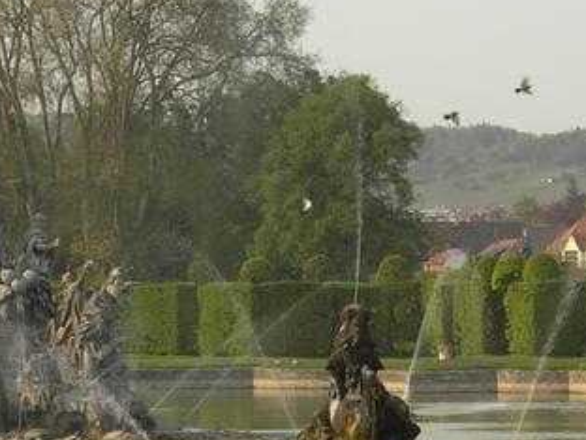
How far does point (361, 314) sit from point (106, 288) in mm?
19204

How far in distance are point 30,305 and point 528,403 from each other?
69.6ft

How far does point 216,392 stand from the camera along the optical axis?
75.9 metres

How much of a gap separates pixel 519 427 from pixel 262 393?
22.1 meters

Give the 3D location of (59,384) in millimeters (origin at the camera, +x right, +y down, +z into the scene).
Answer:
(-4880, 3441, 48728)

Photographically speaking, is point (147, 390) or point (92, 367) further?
point (147, 390)

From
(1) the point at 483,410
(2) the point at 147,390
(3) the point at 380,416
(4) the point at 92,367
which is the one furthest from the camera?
(2) the point at 147,390

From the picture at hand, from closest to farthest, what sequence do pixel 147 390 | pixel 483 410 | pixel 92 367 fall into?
pixel 92 367, pixel 483 410, pixel 147 390

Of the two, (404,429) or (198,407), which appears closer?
(404,429)

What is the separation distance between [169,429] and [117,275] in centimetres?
420

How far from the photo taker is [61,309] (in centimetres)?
4878

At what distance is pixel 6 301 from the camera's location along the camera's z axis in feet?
160

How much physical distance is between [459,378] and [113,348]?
26358mm

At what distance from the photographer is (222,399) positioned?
2768 inches

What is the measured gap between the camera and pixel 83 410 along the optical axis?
48560mm

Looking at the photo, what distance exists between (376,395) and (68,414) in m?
20.0

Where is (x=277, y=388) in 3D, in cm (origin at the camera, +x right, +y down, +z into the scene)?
(-53, 558, 7678)

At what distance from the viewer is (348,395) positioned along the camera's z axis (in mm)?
29589

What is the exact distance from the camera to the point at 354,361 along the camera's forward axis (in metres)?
29.2

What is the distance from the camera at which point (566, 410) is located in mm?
61362

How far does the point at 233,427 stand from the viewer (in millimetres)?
54168

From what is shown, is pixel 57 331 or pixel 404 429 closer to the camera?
pixel 404 429

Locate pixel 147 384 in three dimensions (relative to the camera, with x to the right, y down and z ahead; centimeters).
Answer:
(-481, 544, 7689)
